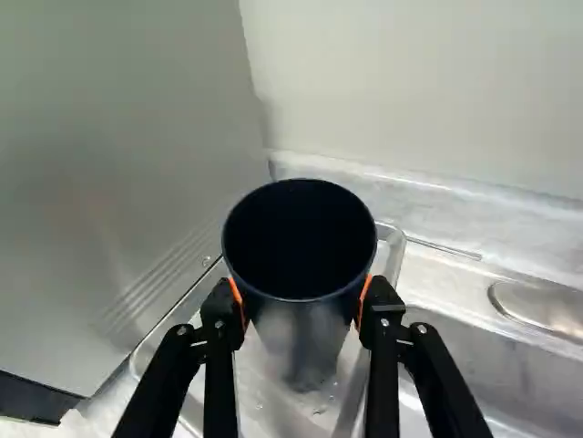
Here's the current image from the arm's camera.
Operator: Compute the depth of the surface at (219, 320) in camera coordinates. Give it in centimetres. Just the number.
Robot: 11.9
Operator: Range to the tray at pixel (273, 415) in centimetres? Just the number.
Robot: 20.6
Operator: The surface at (399, 15) or the dark cup at pixel (299, 242): which one is farther away from the camera?
Robot: surface at (399, 15)
Operator: Find the real distance, not the image one, between the tray at pixel (273, 415) and the dark cup at pixel (299, 242). Give it in centimetres. Just the number.
Robot: 17.5
Operator: what is distance of the surface at (199, 82) to the camera
Give it in centimetres. Just the number.
Robot: 21.6
Operator: the depth at the surface at (349, 173) in centimetres? Just the number.
Robot: 35.4
